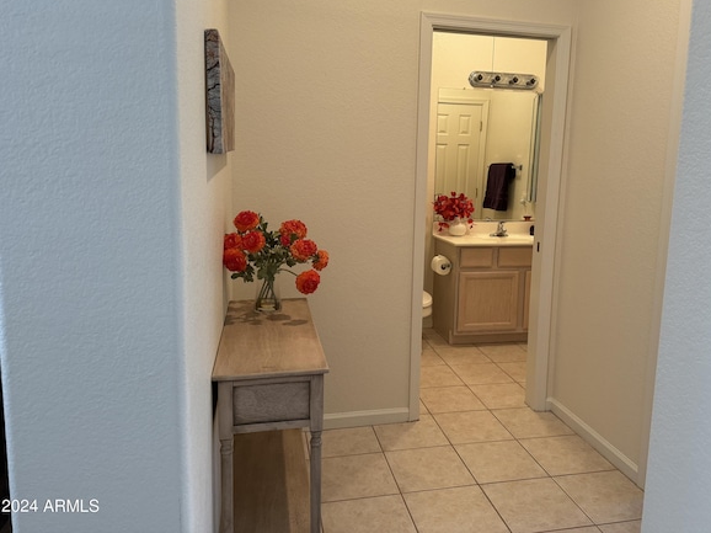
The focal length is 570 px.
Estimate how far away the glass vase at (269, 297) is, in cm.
242.0
